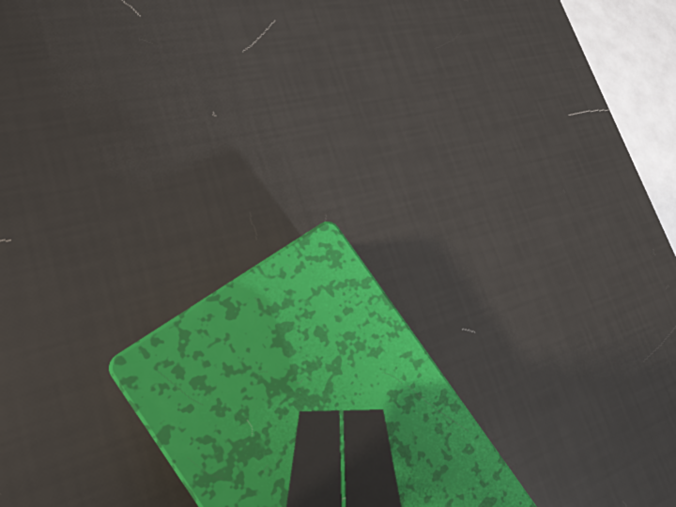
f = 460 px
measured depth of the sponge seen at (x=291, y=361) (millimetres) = 124
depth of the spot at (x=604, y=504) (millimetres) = 176
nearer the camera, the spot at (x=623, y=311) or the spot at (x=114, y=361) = spot at (x=114, y=361)
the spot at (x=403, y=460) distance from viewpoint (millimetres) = 125
